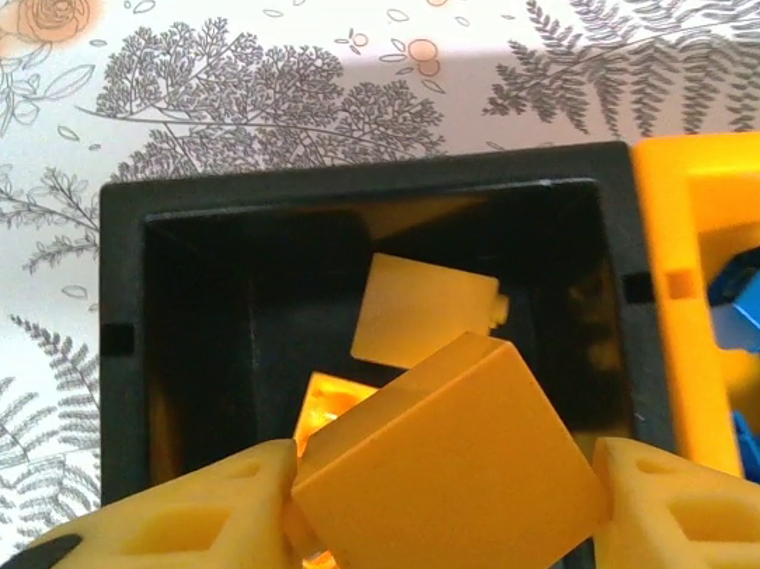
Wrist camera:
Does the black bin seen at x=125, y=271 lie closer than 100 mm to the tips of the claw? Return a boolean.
True
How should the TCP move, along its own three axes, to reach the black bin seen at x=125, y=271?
Left 68 mm, up 21 mm, forward 34 mm
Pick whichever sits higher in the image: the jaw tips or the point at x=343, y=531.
The jaw tips
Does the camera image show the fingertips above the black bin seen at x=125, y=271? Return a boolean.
False
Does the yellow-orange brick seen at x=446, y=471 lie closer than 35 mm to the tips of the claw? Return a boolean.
True
